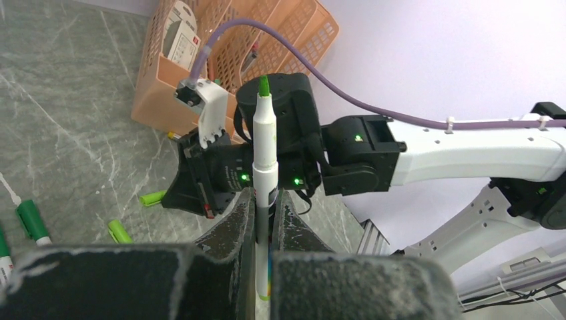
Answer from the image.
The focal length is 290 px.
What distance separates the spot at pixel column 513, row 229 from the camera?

0.358 m

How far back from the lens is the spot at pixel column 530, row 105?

0.605 m

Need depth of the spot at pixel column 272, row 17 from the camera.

0.679 m

